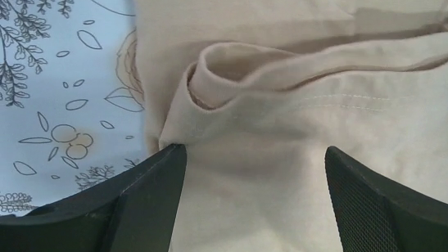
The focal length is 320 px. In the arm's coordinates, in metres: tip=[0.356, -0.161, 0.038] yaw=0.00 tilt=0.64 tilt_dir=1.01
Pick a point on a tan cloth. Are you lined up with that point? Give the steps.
Tan cloth: at (297, 35)
Spot straight below the gripper: (247, 147)
Gap right in the image ≈ 0.025 m
Gap up in the image ≈ 0.051 m
Image right, in the arm's axes = (cos(yaw), sin(yaw)) = (cos(0.00), sin(0.00)) = (1.000, 0.000)
Image up, in the arm's axes = (-sin(yaw), cos(yaw)) = (0.000, 1.000)
Move = gap right × image right + gap up × image up = 0.025 × (1.000, 0.000) + 0.051 × (0.000, 1.000) = (0.025, 0.051) m
New position = tip + move = (0.356, -0.161) + (0.025, 0.051) = (0.381, -0.110) m
Length of the move = √(0.025² + 0.051²) = 0.057 m
Lined up (within 0.02 m)? 0.057 ≥ 0.02, so no
